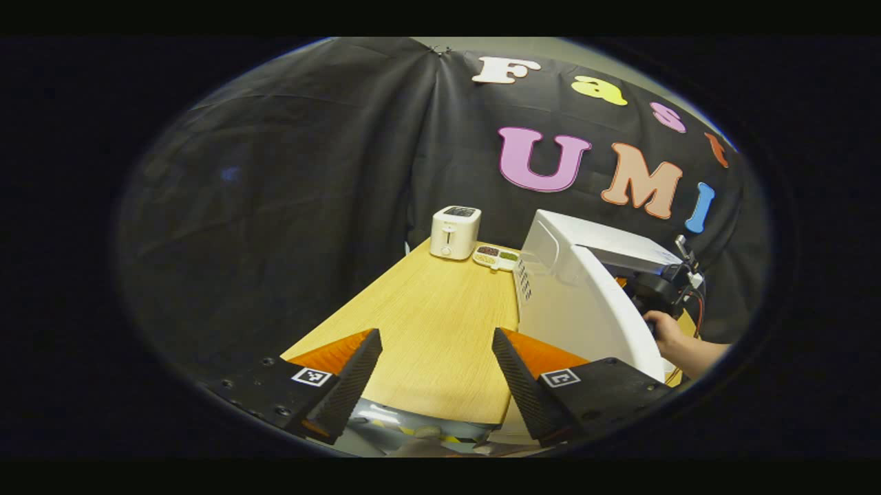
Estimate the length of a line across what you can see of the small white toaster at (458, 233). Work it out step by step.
Real size ≈ 13.4 cm
Edges: (431, 229), (477, 236)
Size in pixels = √((477 - 431)² + (236 - 229)²) = 47 px
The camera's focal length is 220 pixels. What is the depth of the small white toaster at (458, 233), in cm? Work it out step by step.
Distance from the camera = focal length · real size / size in pixels = 220 · 13.4 / 47 = 62.7 cm
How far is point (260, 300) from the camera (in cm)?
39.6
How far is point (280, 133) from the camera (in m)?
0.309
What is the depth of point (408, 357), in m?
0.294
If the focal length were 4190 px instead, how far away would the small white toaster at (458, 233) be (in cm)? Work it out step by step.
Distance from the camera = focal length · real size / size in pixels = 4190 · 13.4 / 47 = 1194.6 cm
